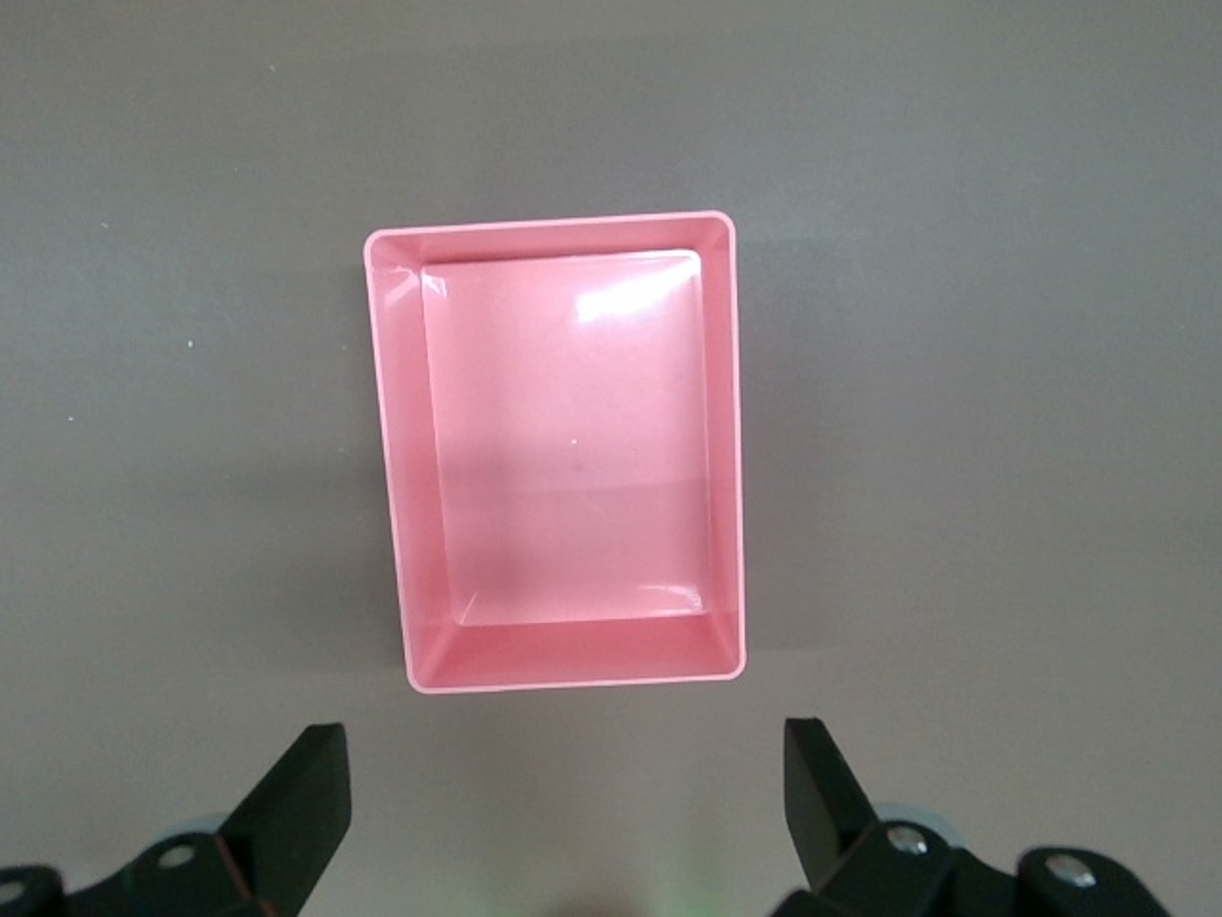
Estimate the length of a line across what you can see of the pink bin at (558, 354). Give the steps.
True size ~ 24.4 cm
Edges: (387, 462), (738, 444)
Size in pixels = sqrt((738 - 387)**2 + (462 - 444)**2) = 351 px
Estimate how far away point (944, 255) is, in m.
0.57
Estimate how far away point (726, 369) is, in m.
0.51
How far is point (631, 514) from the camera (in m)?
0.60
